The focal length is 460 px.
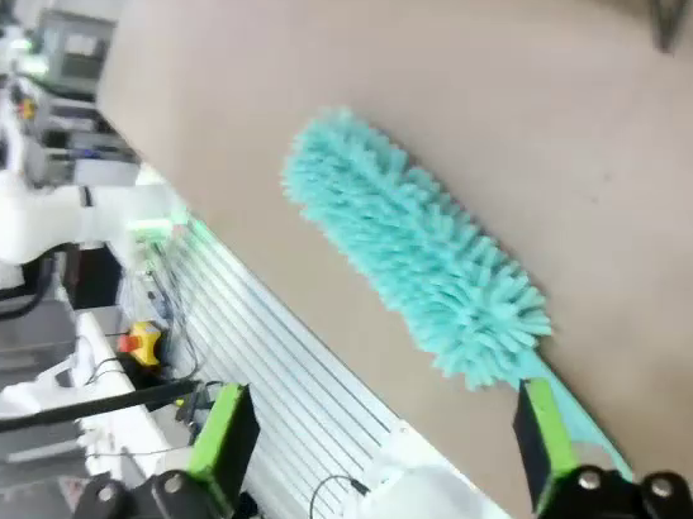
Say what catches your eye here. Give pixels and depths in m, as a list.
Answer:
- duster [412,265]: 0.354 m

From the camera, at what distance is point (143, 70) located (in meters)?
0.736

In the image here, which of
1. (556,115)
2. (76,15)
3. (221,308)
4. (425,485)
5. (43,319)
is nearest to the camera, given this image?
(556,115)

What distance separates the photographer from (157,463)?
83.9 centimetres

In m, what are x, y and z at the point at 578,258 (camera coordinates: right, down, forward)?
(0.176, -0.002, 0.316)

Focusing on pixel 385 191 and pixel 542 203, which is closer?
pixel 542 203

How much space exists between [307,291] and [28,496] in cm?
295.0

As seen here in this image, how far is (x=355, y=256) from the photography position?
0.393m

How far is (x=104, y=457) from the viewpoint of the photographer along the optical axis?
1.077 metres

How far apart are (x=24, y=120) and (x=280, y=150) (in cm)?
216.5

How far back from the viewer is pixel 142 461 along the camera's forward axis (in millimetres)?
901

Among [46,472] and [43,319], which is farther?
[43,319]

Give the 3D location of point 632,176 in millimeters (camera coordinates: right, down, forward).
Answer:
(209, -63, 285)

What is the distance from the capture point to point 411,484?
0.518 metres

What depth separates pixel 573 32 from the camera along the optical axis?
0.301 m

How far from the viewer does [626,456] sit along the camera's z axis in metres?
0.287

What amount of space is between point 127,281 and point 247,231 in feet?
2.346

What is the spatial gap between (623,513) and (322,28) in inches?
19.90
